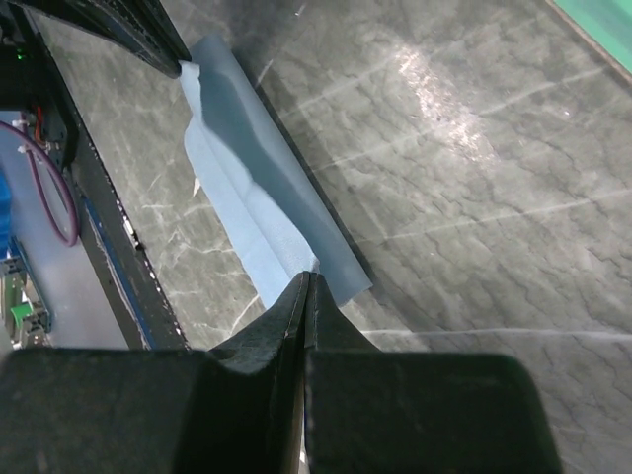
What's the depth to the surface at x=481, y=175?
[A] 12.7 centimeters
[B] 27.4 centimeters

[A] 12.7 centimeters

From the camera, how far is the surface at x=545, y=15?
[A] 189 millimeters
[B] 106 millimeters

[B] 106 millimeters

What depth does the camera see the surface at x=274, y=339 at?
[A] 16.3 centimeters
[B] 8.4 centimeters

[B] 8.4 centimeters

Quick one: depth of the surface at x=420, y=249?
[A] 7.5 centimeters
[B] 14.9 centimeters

[B] 14.9 centimeters

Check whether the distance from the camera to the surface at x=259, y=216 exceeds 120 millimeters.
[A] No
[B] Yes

[B] Yes

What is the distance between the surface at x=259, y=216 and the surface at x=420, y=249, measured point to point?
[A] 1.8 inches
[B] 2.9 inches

[B] 2.9 inches

